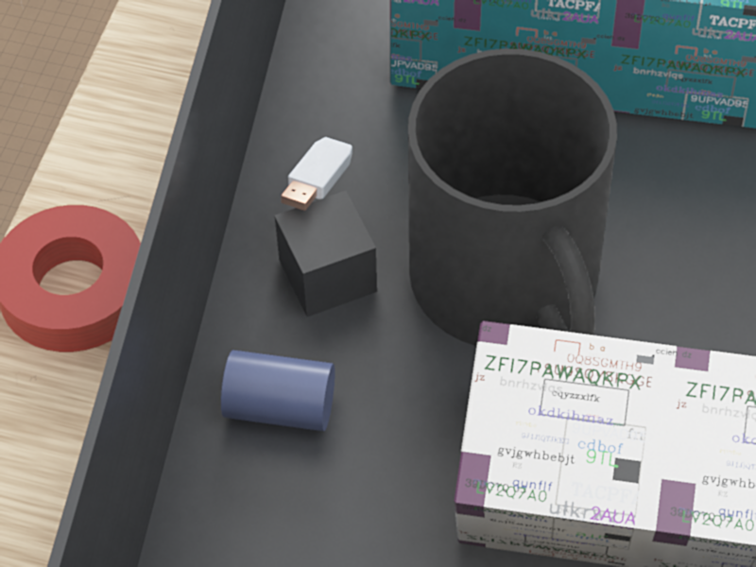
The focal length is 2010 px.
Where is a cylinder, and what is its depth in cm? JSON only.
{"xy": [278, 390], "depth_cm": 84.7}
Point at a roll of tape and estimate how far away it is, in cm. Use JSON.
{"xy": [55, 248], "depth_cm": 91.2}
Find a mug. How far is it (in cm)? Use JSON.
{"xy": [508, 157], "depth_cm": 90.9}
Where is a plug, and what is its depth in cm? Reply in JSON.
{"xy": [317, 173], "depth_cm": 89.7}
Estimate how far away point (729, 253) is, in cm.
91.6
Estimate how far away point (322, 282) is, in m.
0.883
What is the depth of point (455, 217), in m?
0.820
